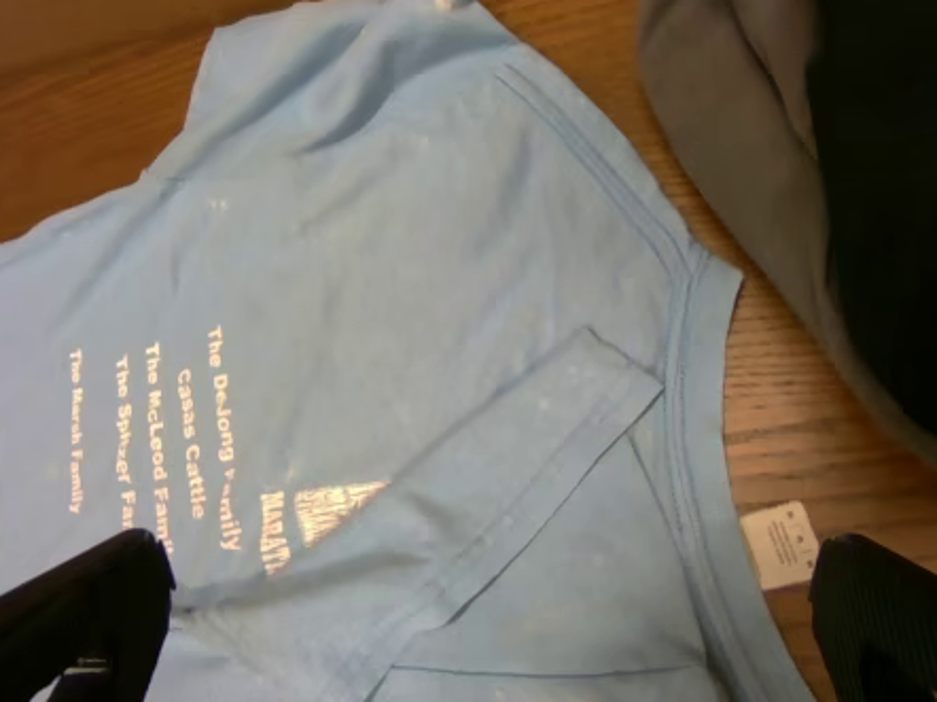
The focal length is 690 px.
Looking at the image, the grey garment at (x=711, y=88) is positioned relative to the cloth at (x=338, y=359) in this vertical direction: up.
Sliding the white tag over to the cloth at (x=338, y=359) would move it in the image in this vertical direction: up.
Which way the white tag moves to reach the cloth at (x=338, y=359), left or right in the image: left.
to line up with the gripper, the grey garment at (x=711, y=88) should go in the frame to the left.
